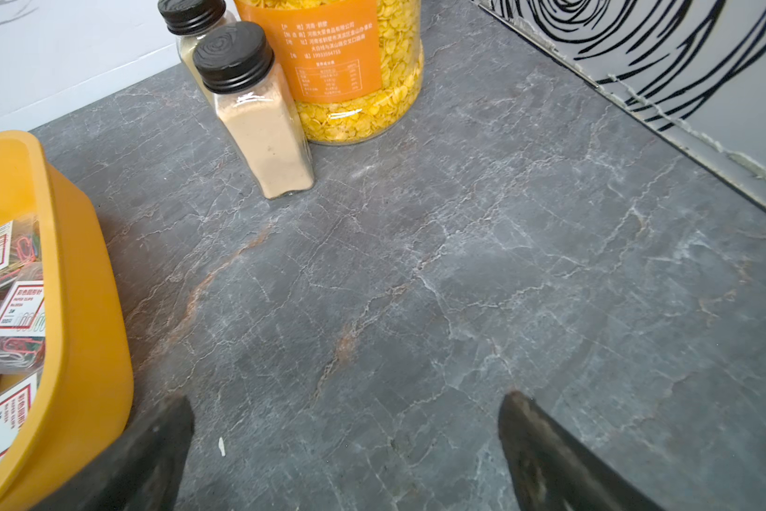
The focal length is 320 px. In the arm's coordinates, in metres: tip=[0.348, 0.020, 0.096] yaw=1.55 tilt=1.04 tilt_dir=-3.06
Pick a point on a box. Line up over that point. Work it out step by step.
Box: pixel (90, 288)
Going straight down, the gripper lands at: (374, 424)
Gap right in the picture: about -0.162 m
Gap up in the picture: about 0.063 m
Picture right, in the arm's axes = (cos(yaw), sin(yaw)) = (cos(1.55), sin(1.55)) = (0.021, 1.000)
Picture up, in the arm's axes = (-sin(yaw), cos(yaw)) = (-1.000, 0.021)
Move = gap right * picture right + gap up * picture up = -0.162 * (0.021, 1.000) + 0.063 * (-1.000, 0.021) = (-0.066, -0.161) m
Target = tip + move = (0.348, 0.020) + (-0.066, -0.161) = (0.282, -0.141) m
Distance to move = sqrt((-0.066)^2 + (-0.161)^2) = 0.174 m
Lined up to begin with (within 0.02 m)? 0.174 >= 0.02, so no
